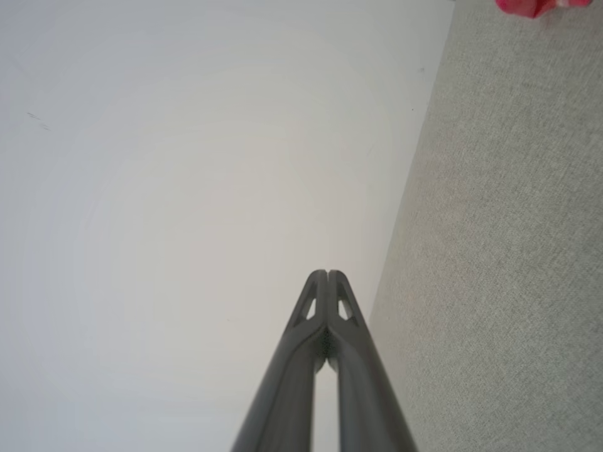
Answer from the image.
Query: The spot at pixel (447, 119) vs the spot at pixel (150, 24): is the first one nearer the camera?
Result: Yes.
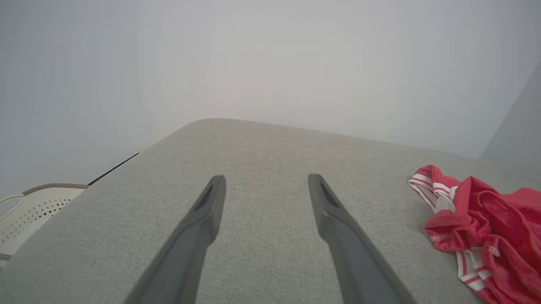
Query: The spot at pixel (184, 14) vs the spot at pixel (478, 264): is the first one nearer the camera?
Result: No.
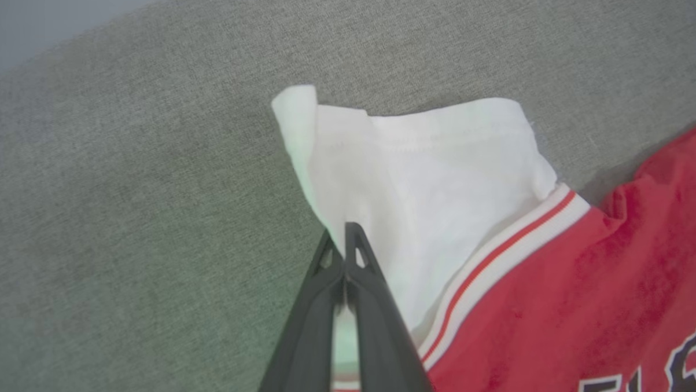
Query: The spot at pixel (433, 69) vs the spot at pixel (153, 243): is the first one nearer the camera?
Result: No.
